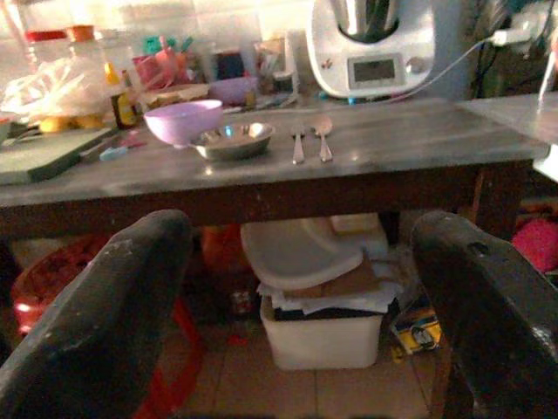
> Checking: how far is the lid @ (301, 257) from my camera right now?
Looks like 38 in.
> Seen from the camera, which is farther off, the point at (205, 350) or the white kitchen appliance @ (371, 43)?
I think the point at (205, 350).
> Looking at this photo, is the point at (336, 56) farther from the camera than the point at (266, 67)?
No
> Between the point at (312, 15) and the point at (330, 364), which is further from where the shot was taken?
The point at (330, 364) is the farther one.
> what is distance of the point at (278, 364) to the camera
I'd estimate 39 in.
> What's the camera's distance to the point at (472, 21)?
36 in.
